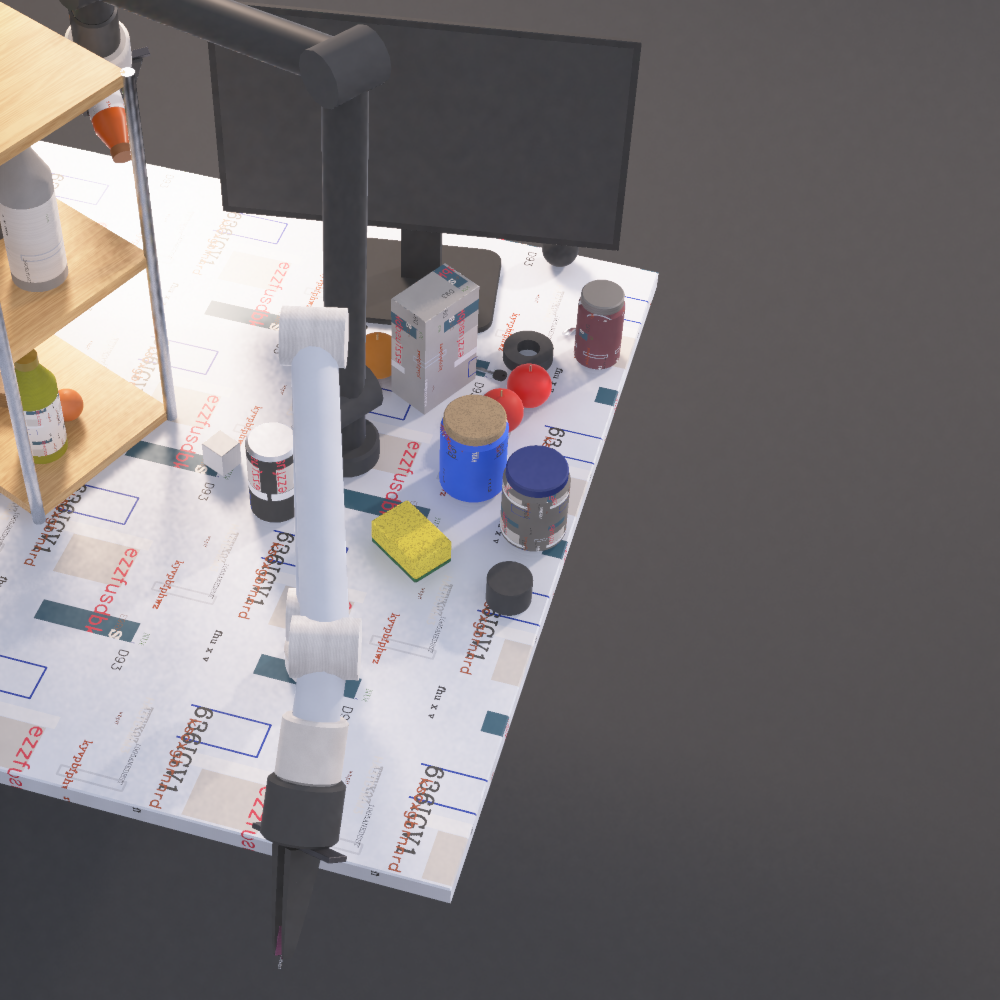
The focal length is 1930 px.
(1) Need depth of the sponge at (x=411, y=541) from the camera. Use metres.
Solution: 2.4 metres
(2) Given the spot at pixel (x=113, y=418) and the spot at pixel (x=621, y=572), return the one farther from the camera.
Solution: The spot at pixel (x=621, y=572)
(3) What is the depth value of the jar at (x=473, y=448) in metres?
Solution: 2.4 metres
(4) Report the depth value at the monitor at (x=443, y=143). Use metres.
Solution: 2.5 metres
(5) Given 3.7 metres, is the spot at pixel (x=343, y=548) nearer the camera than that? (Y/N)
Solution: Y
